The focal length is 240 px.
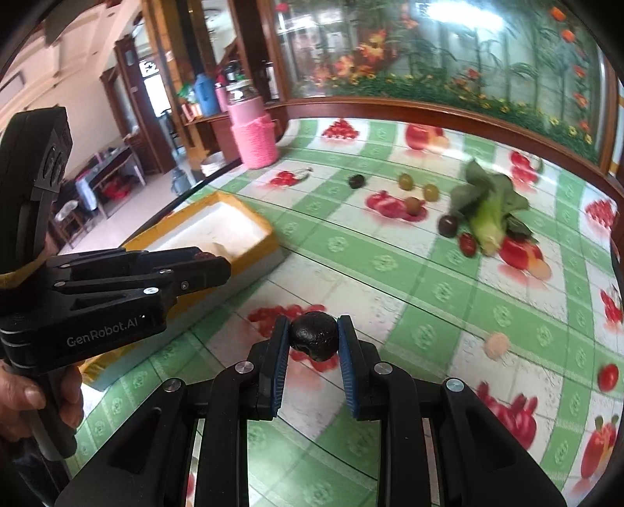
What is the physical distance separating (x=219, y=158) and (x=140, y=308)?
2.036 metres

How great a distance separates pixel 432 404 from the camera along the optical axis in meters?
0.061

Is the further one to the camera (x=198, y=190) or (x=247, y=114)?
(x=198, y=190)

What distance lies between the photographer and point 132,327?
0.068 m

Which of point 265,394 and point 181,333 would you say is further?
point 181,333

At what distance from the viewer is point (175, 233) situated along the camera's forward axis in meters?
0.334

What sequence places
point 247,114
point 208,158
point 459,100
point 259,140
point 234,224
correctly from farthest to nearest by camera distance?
point 208,158
point 459,100
point 259,140
point 247,114
point 234,224

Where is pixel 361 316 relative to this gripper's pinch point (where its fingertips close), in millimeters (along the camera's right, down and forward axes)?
(44, 12, 70)

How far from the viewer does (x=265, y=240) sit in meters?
0.227

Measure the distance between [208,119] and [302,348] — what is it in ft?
5.964

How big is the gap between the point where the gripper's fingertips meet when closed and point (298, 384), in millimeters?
72

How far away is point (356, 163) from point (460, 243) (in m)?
0.249

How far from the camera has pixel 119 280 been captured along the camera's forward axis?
0.277ft

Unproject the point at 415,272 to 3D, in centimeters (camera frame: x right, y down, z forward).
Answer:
(10.4, 1.2, 22.1)

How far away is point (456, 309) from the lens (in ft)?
0.606

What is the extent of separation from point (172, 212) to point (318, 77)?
115.5cm

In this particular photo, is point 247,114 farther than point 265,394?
Yes

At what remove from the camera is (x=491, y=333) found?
0.160 metres

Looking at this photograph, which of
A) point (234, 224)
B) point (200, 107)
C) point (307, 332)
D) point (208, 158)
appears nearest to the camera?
point (307, 332)

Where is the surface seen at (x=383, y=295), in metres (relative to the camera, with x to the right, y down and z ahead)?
(0.068, 0.032, 0.211)

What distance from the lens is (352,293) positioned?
218mm

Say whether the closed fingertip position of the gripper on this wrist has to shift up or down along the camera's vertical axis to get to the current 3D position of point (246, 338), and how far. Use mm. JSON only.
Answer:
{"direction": "down", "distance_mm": 34}

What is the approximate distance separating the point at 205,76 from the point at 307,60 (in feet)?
2.664

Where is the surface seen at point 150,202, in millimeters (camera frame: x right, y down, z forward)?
(-1941, -698, 2394)

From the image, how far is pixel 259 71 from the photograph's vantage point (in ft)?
3.814

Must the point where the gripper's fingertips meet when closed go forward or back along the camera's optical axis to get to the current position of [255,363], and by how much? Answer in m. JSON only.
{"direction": "back", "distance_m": 0.048}

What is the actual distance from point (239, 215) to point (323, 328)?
0.249 meters
